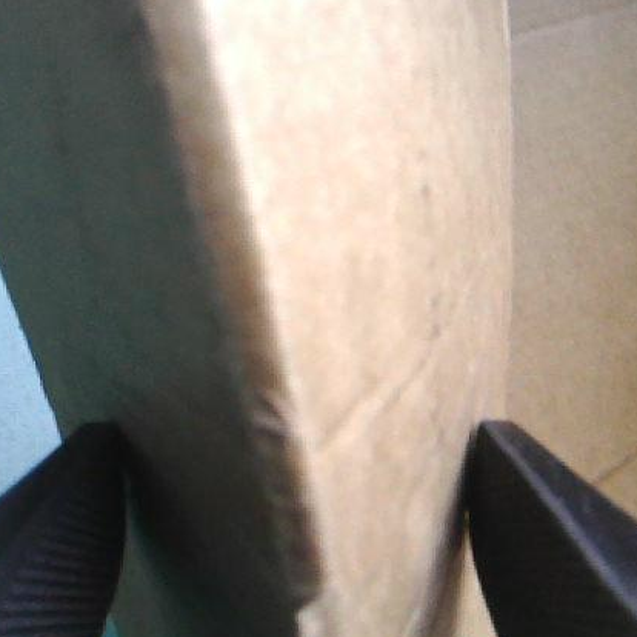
How should the TCP move, along its own three axes, to reach the brown cardboard box at column 236, row 153 in cm? Use a full sentence. Measured from the fingertips in the gripper frame, the brown cardboard box at column 236, row 153 lies 0.7 cm left, 5.8 cm up and 3.3 cm back.
